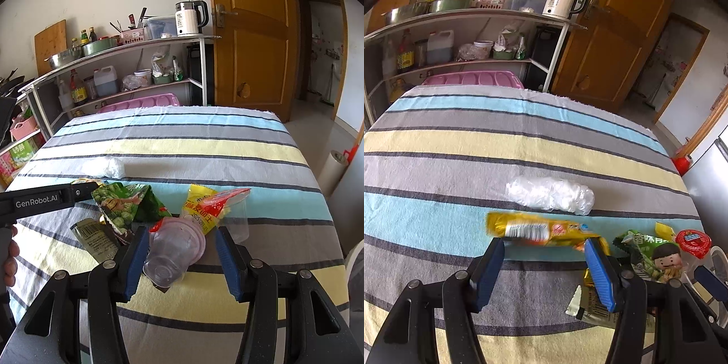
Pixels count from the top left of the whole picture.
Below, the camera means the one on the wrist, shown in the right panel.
What's the as-the-crow-flies distance from the green snack bag near (640,249) to the yellow snack wrapper near (537,228)?
Approximately 87 millimetres.
Who's farther from the camera here, point (590,202) or the yellow snack wrapper near (537,228)?
Point (590,202) sits farther back.
point (605,215) or the green snack bag near (640,249) nearer to camera
The green snack bag near (640,249), it seems.
How far away does point (440,256) sit from the point where this was shot?
It's about 104 millimetres away.
Between point (459,116) and point (533,187), what's closest to the camera?
Point (533,187) is the nearer one.
Hey, which is nearer the camera, point (565,299) or point (531,167)?
Looks like point (565,299).
